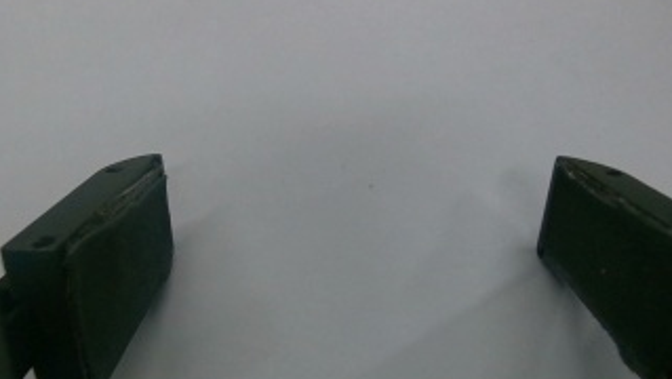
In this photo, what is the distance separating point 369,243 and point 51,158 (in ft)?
0.280

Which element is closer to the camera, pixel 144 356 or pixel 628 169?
pixel 144 356

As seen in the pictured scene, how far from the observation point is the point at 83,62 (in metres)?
0.138

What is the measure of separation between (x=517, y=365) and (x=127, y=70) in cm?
13.0

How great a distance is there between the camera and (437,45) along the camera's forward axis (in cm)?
14.6

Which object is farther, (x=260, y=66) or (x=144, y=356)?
(x=260, y=66)

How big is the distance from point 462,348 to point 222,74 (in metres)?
0.100

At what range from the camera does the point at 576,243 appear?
0.265 feet

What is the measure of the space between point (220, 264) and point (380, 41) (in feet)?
0.290

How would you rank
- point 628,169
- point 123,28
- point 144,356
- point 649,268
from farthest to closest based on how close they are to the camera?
point 123,28, point 628,169, point 144,356, point 649,268

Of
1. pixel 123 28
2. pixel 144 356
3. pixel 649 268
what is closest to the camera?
pixel 649 268

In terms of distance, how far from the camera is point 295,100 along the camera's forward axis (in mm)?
131

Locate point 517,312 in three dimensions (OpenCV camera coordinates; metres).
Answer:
(0.038, 0.026, 0.097)

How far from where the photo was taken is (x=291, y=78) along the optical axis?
13.6 centimetres

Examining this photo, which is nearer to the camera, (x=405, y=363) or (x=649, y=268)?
(x=649, y=268)

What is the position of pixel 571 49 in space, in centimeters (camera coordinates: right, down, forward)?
(7.5, -4.5, 14.7)

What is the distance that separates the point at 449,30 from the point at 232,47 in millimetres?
71

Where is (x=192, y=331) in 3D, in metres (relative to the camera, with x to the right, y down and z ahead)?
(-0.030, 0.029, 0.093)

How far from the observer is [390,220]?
0.109 metres

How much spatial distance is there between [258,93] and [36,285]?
85 mm

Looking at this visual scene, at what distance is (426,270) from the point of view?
10.2 cm

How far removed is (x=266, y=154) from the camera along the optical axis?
120 mm

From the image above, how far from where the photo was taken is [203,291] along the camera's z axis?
98mm
